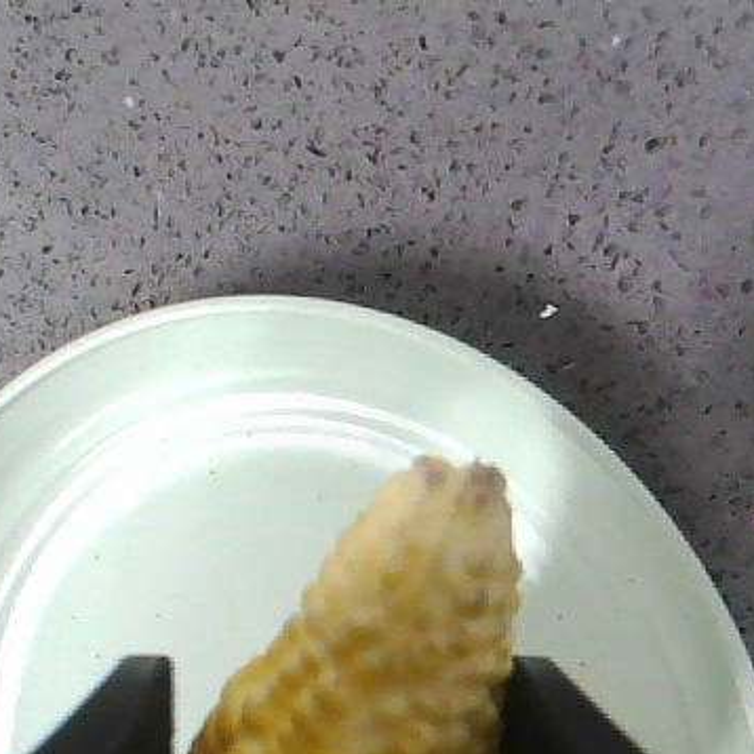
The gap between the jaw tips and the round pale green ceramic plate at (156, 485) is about twelve centimetres.
